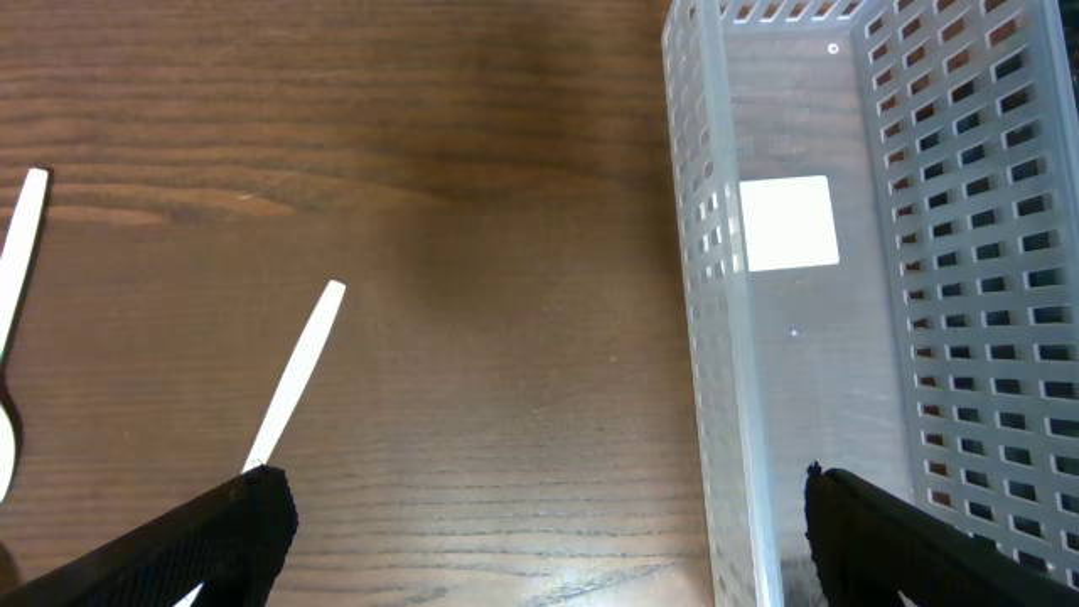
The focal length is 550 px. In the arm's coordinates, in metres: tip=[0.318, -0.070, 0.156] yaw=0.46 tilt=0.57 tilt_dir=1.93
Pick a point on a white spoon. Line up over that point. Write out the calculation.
White spoon: pixel (17, 255)
Spot straight below the gripper: (518, 414)
Gap right in the image ≈ -0.237 m
Gap up in the image ≈ 0.072 m
Image right, in the arm's axes = (cos(yaw), sin(yaw)) = (cos(0.46), sin(0.46)) = (0.896, 0.444)
Image up, in the arm's axes = (-sin(yaw), cos(yaw)) = (-0.444, 0.896)
Move = gap right × image right + gap up × image up = -0.237 × (0.896, 0.444) + 0.072 × (-0.444, 0.896) = (-0.244, -0.041) m
Goal = tip + move = (0.318, -0.070) + (-0.244, -0.041) = (0.074, -0.111) m
Distance to move = √((-0.244)² + (-0.041)²) = 0.247 m
Lined up already (within 0.02 m)? 0.247 ≥ 0.02, so no
